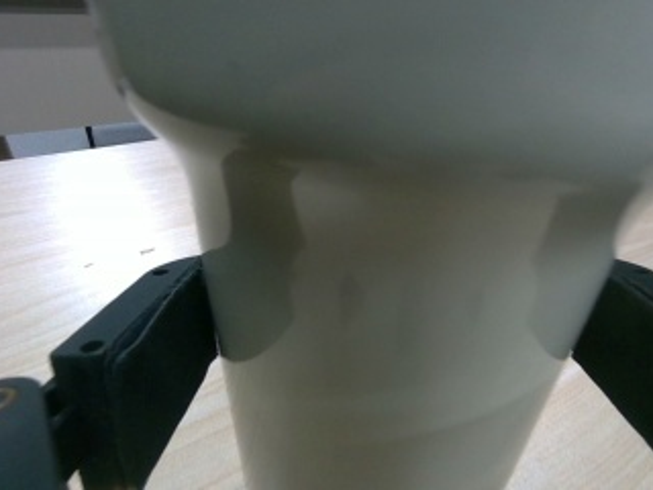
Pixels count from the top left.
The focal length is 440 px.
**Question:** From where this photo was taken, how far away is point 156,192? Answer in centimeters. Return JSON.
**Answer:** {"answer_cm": 35.1}

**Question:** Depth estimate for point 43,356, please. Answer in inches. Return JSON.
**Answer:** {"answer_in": 8.1}

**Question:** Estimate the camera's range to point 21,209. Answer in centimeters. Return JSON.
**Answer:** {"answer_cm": 32.4}

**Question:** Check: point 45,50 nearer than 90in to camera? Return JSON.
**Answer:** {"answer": true}

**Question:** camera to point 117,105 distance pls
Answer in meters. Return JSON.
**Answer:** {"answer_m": 1.482}

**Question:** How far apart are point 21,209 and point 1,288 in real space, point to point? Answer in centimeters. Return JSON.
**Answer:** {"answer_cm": 9.9}

